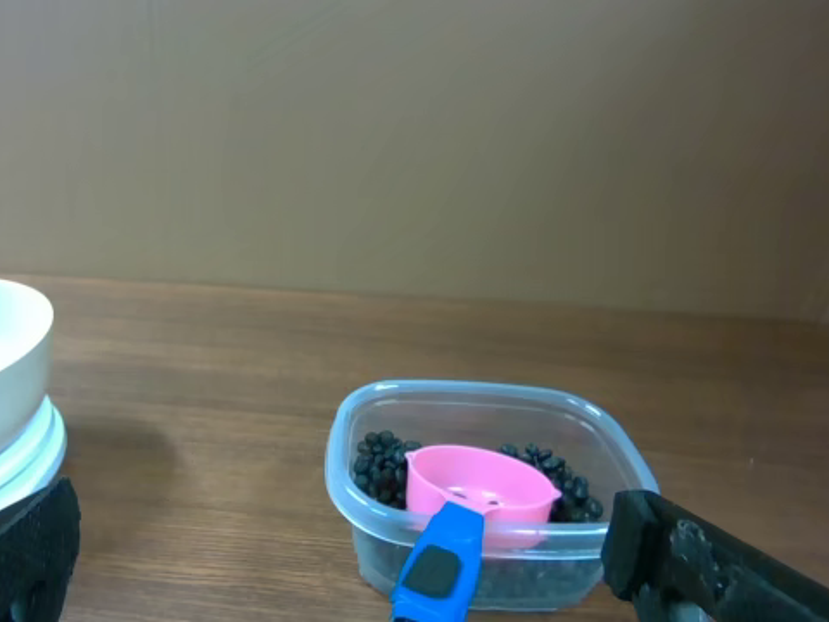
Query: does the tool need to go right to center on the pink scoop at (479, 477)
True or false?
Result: True
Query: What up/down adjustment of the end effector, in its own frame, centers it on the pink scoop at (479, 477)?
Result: Down by 14.7cm
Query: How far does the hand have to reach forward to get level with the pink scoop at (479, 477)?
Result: Roughly 17.7cm
